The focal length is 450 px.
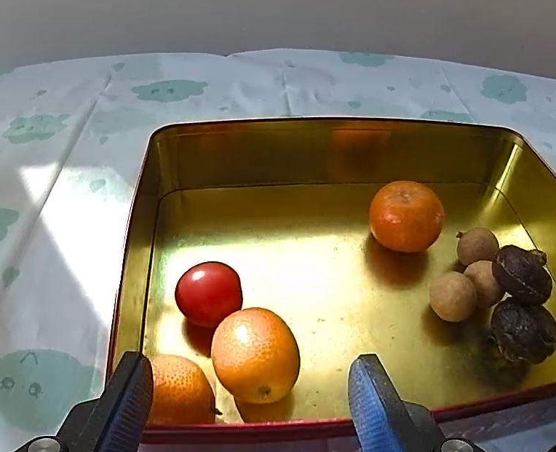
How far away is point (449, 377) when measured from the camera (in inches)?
7.57

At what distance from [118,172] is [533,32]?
0.597 meters

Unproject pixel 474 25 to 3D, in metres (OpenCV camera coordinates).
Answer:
(0.277, -0.280, 0.537)

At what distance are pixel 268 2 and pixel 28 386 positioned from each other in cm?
51.3

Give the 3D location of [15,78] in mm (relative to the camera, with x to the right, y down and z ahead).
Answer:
(-282, -164, 408)

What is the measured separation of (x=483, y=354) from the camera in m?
0.201

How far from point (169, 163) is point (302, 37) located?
1.246 feet

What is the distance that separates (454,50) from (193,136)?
47.5 cm

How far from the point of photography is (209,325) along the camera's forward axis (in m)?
0.197

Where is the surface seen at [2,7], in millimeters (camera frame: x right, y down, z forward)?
(-384, -318, 494)

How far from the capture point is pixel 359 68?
0.422 meters

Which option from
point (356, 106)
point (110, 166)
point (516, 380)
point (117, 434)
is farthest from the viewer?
point (356, 106)

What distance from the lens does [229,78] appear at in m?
0.399

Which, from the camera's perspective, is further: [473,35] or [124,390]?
[473,35]

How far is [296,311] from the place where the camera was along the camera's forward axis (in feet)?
0.714

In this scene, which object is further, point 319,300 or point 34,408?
point 319,300

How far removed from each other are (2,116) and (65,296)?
0.812 ft

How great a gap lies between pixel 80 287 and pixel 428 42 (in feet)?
1.775

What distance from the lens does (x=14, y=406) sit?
0.167 m

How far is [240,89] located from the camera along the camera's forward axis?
0.386 meters

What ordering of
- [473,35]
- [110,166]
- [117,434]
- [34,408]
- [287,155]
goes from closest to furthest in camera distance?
[117,434] < [34,408] < [287,155] < [110,166] < [473,35]

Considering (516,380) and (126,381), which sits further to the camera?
(516,380)

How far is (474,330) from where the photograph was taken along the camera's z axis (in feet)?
0.694
